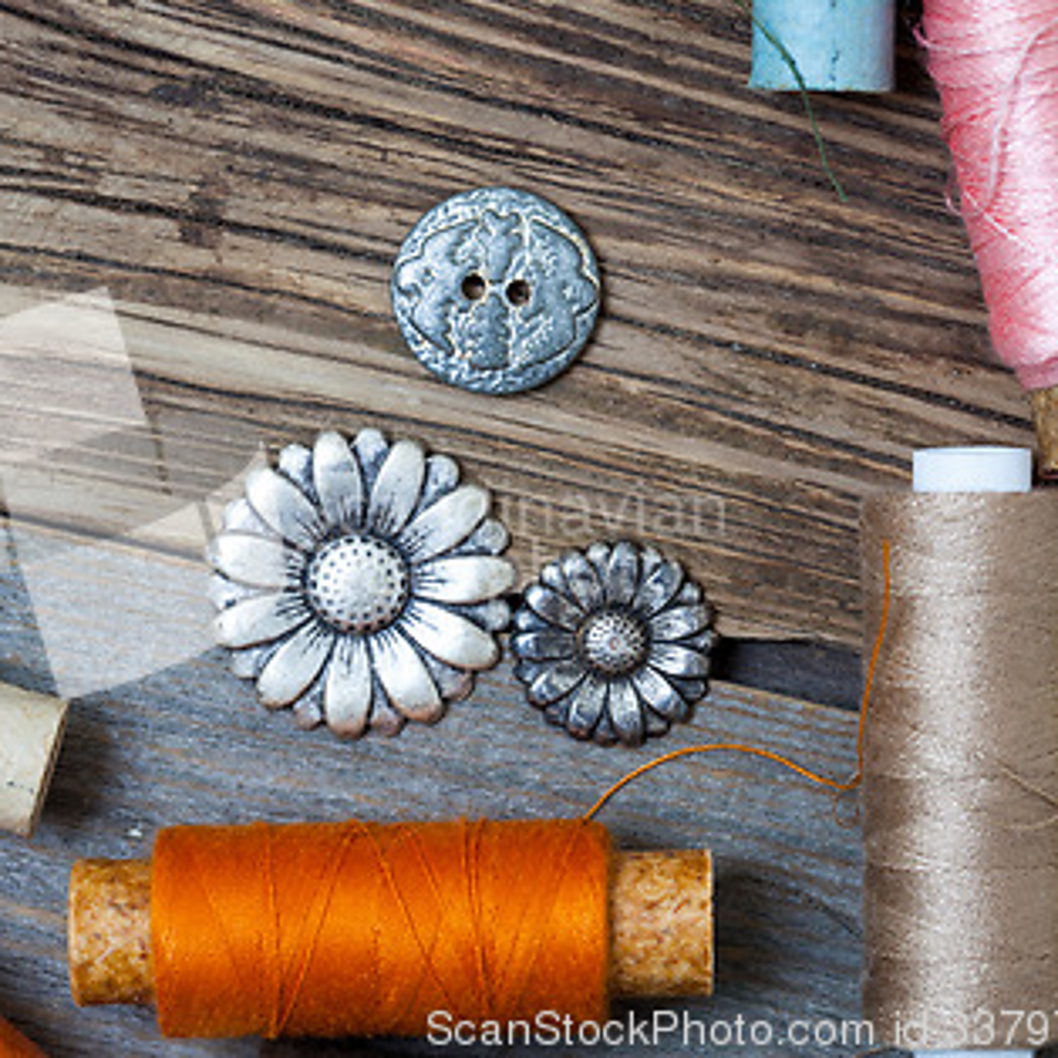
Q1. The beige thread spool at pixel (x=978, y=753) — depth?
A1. 22.6 cm

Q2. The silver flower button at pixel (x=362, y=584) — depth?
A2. 23.9 cm

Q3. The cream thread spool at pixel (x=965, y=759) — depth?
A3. 22.7 cm

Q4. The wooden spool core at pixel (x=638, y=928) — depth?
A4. 22.7 cm

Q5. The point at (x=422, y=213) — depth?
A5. 24.0 cm

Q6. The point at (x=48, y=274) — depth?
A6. 24.1 cm

